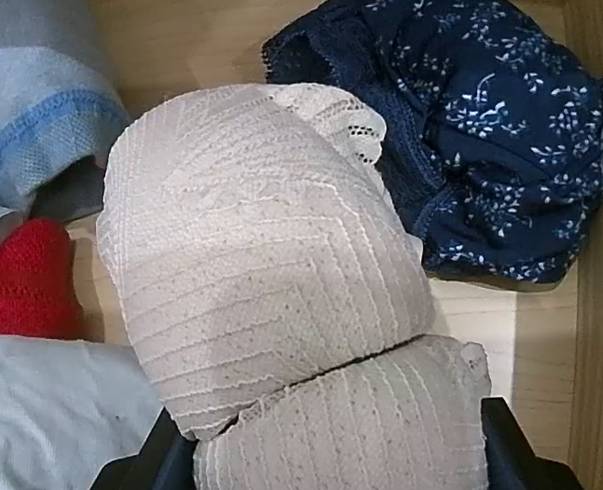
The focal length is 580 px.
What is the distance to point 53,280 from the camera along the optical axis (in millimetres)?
156

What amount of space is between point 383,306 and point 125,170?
0.175 feet

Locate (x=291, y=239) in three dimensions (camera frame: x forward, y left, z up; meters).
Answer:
(0.092, 0.002, 0.001)

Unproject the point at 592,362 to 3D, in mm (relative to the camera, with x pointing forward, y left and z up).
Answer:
(135, -77, -31)

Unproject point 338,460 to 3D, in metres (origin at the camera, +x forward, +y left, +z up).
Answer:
(0.083, -0.005, -0.033)

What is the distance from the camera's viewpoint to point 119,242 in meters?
0.10

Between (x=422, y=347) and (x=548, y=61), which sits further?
(x=548, y=61)

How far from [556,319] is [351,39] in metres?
0.10

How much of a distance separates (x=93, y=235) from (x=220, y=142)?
0.09 metres

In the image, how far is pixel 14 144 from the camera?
13.9cm

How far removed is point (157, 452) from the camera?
8.9cm

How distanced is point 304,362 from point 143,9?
16.3 centimetres

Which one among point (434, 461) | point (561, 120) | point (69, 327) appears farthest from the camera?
point (69, 327)

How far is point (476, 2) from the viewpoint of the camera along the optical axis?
0.476 feet

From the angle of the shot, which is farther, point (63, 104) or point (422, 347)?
point (63, 104)

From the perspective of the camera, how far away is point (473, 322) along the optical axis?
0.15m

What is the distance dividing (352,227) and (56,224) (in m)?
0.12

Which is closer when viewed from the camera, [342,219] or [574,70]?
[342,219]

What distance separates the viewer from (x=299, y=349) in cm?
8.8

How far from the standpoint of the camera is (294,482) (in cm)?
8.3

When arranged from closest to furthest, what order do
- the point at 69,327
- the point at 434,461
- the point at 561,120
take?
the point at 434,461 < the point at 561,120 < the point at 69,327

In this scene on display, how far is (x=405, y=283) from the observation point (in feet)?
0.31

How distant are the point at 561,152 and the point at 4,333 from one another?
0.496 ft
